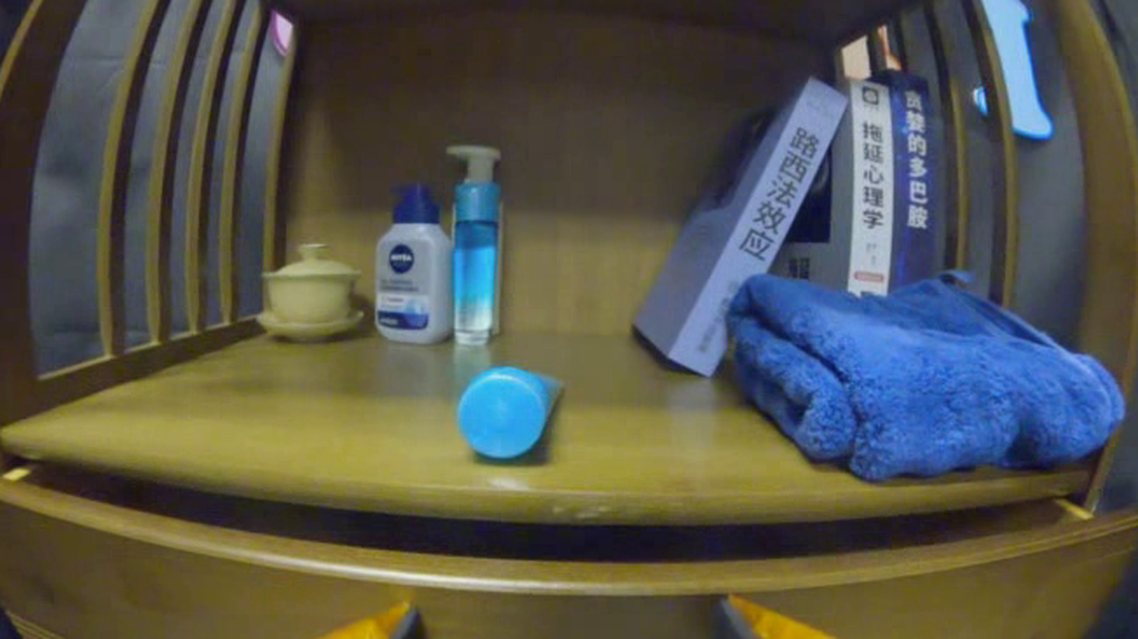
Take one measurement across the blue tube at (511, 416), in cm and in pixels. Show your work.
Physical size ≈ 3.2 cm
Opposite edges: (460, 402), (547, 427)
Size in pixels = √((547 − 460)² + (427 − 402)²) = 91 px
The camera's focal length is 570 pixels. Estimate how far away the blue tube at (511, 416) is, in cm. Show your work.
Depth = focal length × physical size / size in pixels = 570 × 3.2 / 91 = 20.0 cm
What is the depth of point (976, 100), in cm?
26.2
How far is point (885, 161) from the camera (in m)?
0.32
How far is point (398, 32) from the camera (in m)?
0.43
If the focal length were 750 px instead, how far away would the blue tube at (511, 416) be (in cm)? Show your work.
Depth = focal length × physical size / size in pixels = 750 × 3.2 / 91 = 26.4 cm
